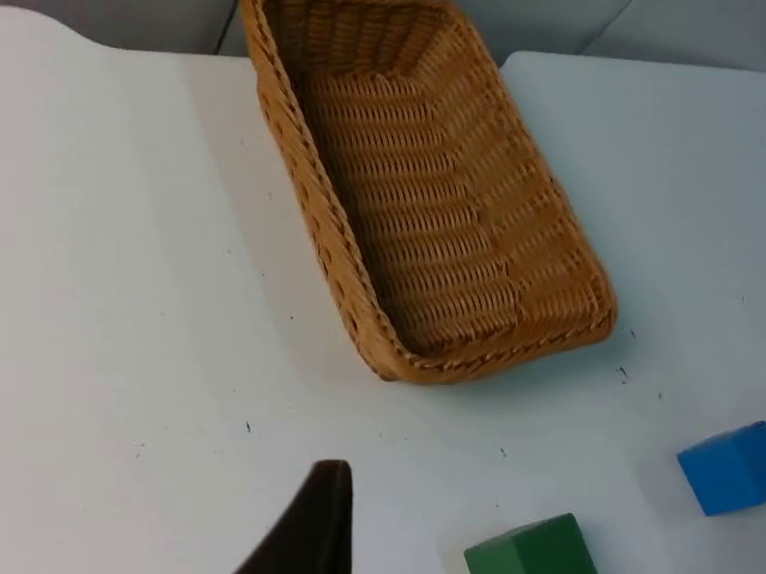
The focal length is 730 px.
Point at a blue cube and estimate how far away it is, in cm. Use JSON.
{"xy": [729, 468], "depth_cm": 53.0}
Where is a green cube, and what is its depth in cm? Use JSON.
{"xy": [533, 551], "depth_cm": 40.6}
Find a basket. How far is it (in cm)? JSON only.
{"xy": [431, 203], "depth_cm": 55.5}
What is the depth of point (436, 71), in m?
0.599
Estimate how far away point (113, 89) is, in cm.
48.2
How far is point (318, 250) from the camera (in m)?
0.480
